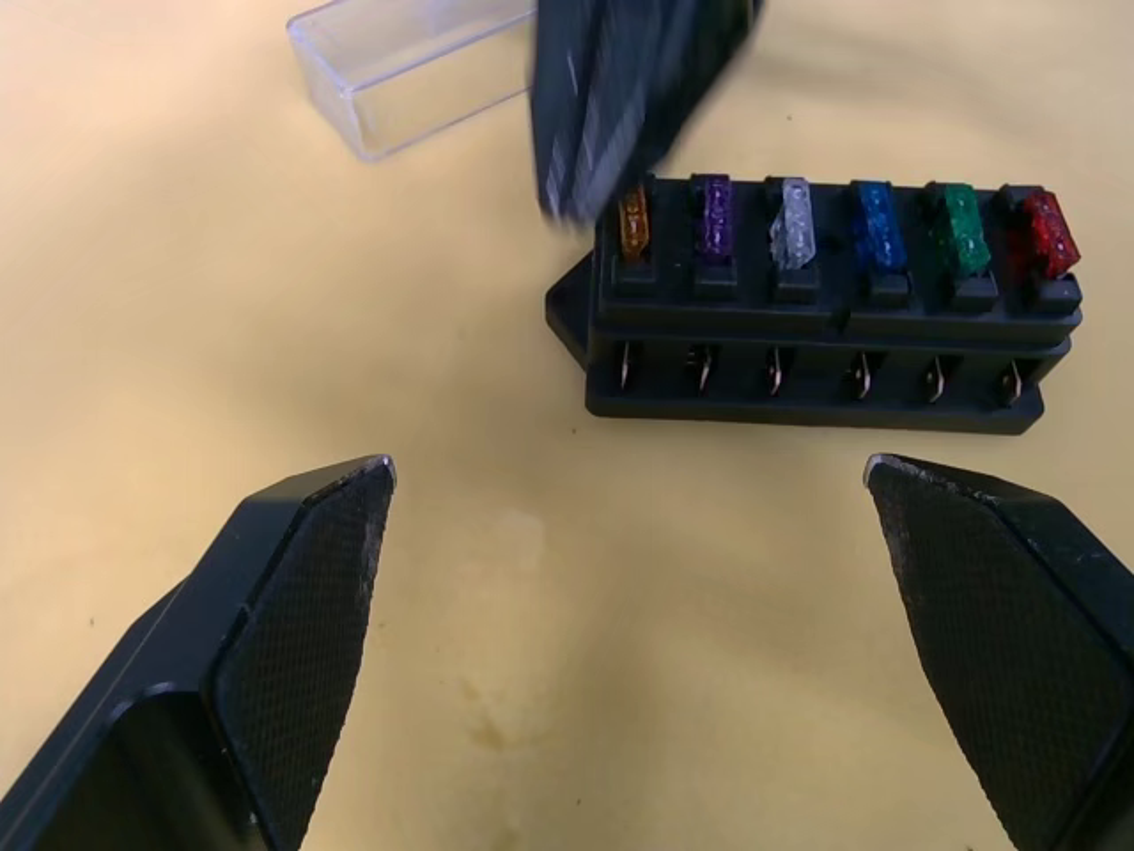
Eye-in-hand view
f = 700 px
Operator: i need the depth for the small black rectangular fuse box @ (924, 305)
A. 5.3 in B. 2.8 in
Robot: A
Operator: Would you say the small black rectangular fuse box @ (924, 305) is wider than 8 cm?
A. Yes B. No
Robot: B
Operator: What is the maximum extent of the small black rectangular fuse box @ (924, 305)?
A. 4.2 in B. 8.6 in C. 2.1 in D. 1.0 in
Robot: A
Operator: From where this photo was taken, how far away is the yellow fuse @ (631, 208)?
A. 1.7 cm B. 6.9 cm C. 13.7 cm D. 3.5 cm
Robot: C
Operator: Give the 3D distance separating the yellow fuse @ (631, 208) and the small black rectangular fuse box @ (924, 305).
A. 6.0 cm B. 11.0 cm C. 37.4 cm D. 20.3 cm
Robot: A
